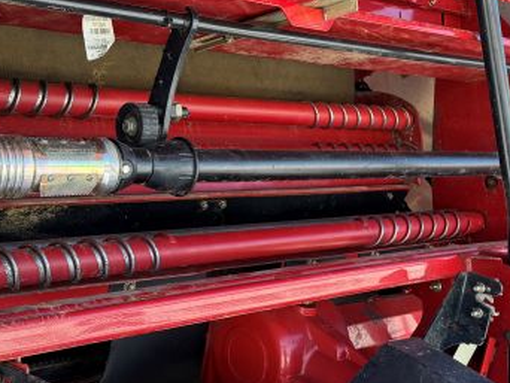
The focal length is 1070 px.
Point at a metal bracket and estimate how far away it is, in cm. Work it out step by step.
Position in the image: (160, 93)
Opposite edges: (134, 145), (194, 12)
Size in pixels = √((194 - 134)² + (145 - 12)²) = 146 px
Physical size ≈ 22.6 cm
Distance = focal length × physical size / size in pixels = 1070 × 22.6 / 146 = 165.6 cm
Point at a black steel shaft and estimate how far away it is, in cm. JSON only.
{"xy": [205, 26], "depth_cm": 175.5}
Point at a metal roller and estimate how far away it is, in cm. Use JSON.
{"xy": [20, 169], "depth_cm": 145.0}
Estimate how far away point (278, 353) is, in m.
2.067
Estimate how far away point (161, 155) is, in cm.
163.6
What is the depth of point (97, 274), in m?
1.801
